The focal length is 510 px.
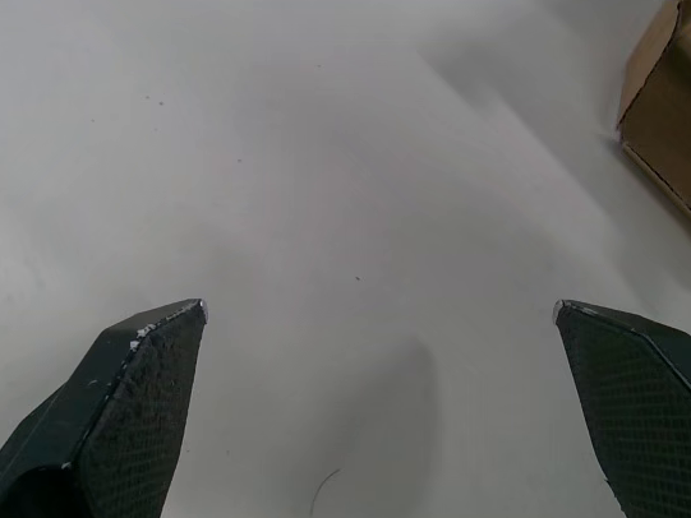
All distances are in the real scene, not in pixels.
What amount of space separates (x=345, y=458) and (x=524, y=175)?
103 mm

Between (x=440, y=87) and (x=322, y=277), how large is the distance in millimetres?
82

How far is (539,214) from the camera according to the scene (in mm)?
156

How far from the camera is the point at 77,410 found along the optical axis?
0.06 m

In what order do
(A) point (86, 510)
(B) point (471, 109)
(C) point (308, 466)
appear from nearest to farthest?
(A) point (86, 510)
(C) point (308, 466)
(B) point (471, 109)

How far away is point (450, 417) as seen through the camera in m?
0.12

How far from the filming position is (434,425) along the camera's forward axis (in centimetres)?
12.3

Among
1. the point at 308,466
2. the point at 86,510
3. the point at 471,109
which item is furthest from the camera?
the point at 471,109

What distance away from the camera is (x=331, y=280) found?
13.6 cm

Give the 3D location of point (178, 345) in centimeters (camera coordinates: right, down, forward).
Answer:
(-2.8, 1.4, 8.3)

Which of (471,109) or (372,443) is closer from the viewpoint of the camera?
(372,443)

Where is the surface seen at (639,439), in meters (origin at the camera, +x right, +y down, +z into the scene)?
(0.043, 0.026, 0.073)

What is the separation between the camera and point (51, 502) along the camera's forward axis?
5.4 centimetres

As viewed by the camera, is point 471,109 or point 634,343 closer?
point 634,343

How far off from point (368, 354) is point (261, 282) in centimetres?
3.4

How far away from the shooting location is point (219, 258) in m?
0.13

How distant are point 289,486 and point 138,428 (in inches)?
2.14

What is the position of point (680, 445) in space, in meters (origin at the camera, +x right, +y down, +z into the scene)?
(0.043, 0.024, 0.064)

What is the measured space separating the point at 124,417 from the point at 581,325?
78 millimetres

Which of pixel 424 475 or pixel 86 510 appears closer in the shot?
pixel 86 510

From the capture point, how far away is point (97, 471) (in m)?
0.06

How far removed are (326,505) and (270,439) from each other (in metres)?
0.02

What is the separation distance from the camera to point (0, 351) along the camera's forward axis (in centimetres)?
11.6
